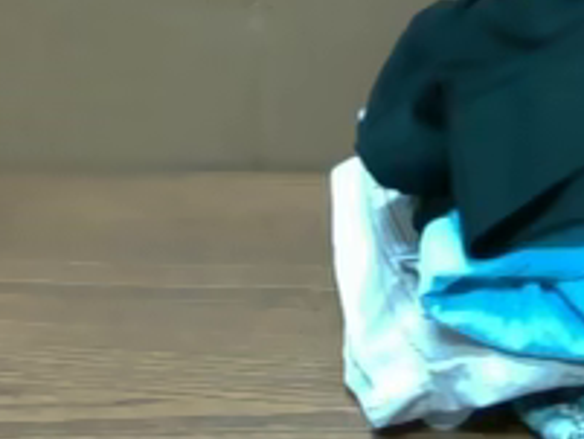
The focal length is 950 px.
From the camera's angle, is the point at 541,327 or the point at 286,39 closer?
the point at 541,327

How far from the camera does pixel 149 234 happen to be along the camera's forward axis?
1.894ft

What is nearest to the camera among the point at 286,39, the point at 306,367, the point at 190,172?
the point at 306,367

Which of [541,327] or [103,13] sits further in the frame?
[103,13]

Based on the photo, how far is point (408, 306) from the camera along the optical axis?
0.42 meters

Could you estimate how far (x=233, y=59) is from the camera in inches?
24.17

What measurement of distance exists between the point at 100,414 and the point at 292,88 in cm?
27.7

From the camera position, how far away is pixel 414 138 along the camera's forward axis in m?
0.39

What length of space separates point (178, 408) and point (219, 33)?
0.905 feet

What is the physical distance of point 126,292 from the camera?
1.694ft

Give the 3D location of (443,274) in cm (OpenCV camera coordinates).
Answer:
(5.6, 2.1, 35.3)

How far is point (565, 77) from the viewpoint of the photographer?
34.5cm

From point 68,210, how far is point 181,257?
0.355ft

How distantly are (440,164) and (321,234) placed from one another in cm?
19.2

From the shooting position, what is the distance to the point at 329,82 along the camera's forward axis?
2.014ft

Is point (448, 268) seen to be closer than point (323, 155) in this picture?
Yes

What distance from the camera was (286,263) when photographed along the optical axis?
53.8 cm

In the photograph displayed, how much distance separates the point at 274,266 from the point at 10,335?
14.8 cm

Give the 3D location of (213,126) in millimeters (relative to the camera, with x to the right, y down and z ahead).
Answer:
(-53, -63, 642)

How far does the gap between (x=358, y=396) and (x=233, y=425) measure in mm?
56

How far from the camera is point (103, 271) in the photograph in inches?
21.19

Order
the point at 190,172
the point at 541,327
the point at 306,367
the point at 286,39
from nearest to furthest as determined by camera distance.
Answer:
the point at 541,327, the point at 306,367, the point at 286,39, the point at 190,172

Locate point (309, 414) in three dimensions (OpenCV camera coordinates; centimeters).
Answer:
(0.8, 8.5, 41.4)
